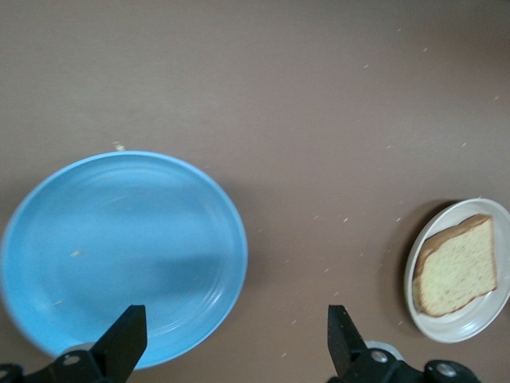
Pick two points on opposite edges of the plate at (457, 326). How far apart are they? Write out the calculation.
True size ≈ 19.1 cm
Edge pixels: (457, 203), (457, 341)
Size in the image = 341 − 203 = 138 px
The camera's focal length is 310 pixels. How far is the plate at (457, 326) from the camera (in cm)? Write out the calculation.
Depth = focal length × true size ÷ size in the image = 310 × 19.1 ÷ 138 = 42.9 cm
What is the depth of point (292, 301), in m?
0.355
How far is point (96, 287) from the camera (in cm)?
27.9
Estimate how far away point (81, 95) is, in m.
0.261
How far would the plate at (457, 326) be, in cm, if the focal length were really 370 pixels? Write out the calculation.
Depth = focal length × true size ÷ size in the image = 370 × 19.1 ÷ 138 = 51.2 cm
